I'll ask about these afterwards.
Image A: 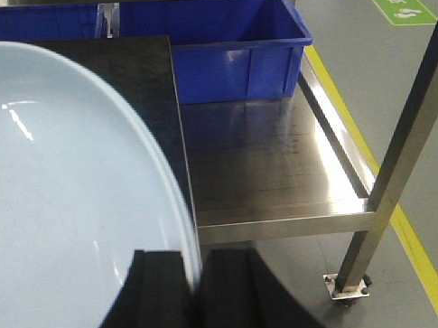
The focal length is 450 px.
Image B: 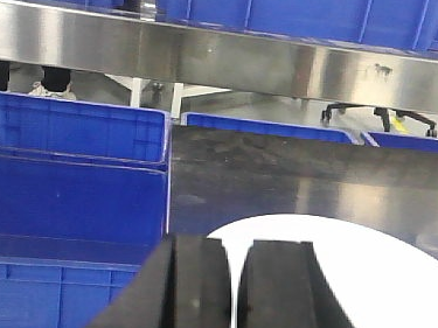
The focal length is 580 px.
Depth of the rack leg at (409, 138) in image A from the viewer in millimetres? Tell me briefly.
783 mm, roughly.

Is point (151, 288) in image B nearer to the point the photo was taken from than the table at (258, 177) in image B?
Yes

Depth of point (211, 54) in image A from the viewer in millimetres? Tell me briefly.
About 1077 mm from the camera.

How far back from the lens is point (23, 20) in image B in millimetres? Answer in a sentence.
The camera is 565 mm from point (23, 20) in image B.

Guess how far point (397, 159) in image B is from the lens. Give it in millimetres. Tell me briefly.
About 619 mm from the camera.

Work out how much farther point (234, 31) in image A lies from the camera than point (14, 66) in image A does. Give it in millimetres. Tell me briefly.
Approximately 1198 mm.

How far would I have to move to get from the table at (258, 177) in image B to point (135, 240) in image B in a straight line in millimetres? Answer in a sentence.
The distance is about 647 mm.

